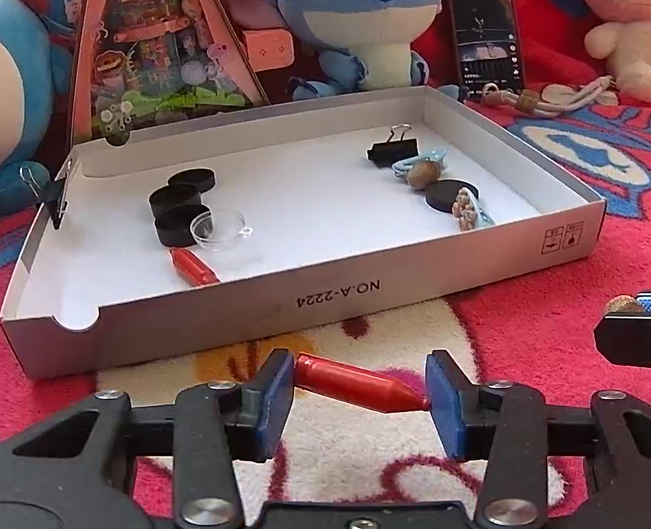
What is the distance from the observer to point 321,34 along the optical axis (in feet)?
1.33

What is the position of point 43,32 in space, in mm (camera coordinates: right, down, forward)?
(-232, -183, 342)

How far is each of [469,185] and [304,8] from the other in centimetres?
20.8

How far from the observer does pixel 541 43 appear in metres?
0.54

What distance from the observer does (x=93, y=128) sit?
385mm

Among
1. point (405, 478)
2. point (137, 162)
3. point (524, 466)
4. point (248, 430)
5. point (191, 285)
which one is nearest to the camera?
point (524, 466)

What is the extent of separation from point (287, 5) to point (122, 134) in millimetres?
175

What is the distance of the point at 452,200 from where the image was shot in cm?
30.8

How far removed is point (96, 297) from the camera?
0.833 feet

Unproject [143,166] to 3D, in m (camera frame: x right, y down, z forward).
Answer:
(-0.146, -0.076, 0.390)

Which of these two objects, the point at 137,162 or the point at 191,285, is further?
the point at 137,162

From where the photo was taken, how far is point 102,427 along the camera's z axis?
84mm

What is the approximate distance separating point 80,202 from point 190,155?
98 millimetres

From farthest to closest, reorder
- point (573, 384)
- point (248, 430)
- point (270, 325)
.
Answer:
point (270, 325), point (573, 384), point (248, 430)

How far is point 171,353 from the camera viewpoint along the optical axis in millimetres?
218

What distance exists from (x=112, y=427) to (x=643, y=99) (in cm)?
59.8

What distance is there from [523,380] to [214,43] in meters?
0.33

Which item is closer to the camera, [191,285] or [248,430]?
[248,430]

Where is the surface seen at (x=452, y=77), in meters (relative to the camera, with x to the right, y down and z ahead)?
(0.135, -0.201, 0.521)

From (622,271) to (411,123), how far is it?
240mm

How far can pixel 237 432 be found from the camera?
0.10m

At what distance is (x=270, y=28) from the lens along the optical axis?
419mm
